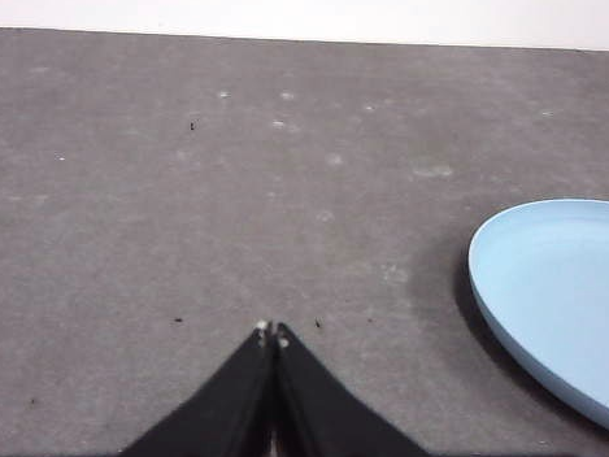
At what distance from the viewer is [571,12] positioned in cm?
80.1

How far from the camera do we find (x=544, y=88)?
0.678m

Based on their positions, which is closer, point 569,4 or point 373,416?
point 373,416

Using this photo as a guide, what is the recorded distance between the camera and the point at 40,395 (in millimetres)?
254

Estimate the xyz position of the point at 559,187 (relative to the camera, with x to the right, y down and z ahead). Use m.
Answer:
(0.200, -0.032, 0.478)

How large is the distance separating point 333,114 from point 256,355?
0.470 meters

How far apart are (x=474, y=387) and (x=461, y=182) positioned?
0.217 m

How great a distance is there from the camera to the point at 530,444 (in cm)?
26.3

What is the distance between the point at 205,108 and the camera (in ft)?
1.788

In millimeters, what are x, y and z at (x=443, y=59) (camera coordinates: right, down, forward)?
(172, -211, 745)

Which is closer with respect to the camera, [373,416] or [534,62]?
[373,416]

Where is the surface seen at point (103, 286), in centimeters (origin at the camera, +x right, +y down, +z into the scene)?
(-11.1, 3.2, 32.0)

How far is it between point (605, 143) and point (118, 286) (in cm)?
46.3

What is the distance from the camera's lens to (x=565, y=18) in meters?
0.805

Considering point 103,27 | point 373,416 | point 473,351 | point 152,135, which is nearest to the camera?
point 373,416

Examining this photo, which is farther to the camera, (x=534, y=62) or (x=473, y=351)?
(x=534, y=62)

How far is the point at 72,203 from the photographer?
0.387m

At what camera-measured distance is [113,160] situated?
443 mm

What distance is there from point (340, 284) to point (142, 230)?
130 millimetres

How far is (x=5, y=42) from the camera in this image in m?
0.656

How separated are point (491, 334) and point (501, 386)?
0.036 meters

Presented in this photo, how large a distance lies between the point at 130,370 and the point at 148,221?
130 millimetres

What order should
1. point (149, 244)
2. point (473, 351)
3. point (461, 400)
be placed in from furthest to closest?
1. point (149, 244)
2. point (473, 351)
3. point (461, 400)
